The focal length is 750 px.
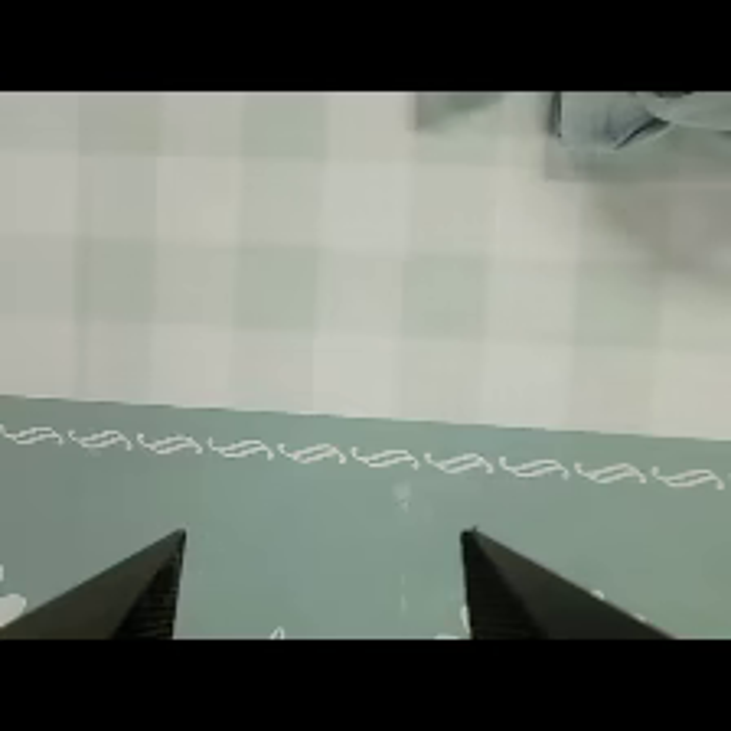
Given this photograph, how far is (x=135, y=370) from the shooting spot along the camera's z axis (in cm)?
37.1

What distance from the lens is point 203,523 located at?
37.5 cm

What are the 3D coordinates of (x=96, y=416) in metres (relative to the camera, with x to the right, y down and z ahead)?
(-0.110, 0.005, 0.374)

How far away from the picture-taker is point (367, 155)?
35.2 centimetres

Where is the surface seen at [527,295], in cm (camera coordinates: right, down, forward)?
(9.9, -5.2, 35.2)

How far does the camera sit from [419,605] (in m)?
0.369

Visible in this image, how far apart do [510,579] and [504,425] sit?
8.03 inches

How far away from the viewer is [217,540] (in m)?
0.375

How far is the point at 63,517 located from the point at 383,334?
0.185 meters

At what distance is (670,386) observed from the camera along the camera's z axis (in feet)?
1.151

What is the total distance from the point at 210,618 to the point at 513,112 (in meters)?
0.284

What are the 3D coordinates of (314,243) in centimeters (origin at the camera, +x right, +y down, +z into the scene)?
(-0.1, -7.8, 35.8)

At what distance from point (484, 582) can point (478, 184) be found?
0.228 metres

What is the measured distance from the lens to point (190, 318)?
36.6 centimetres

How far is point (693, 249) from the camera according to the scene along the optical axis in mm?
343

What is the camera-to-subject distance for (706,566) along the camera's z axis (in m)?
0.357

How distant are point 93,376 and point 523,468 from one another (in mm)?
216

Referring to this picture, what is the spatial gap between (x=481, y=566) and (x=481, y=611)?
0.012 m
